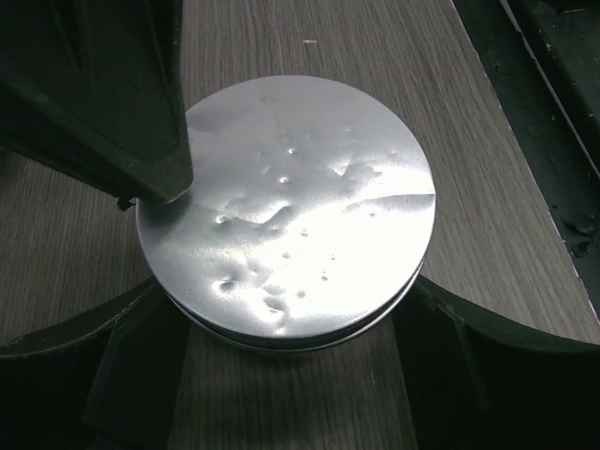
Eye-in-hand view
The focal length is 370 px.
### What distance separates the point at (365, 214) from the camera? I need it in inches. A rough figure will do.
4 in.

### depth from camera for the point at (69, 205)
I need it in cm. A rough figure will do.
18 cm.

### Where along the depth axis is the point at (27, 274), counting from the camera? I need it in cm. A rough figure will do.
17 cm.

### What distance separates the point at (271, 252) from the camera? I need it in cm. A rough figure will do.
9 cm.

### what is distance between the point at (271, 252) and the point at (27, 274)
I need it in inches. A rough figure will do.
6 in.

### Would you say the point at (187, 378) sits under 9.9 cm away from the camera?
No.

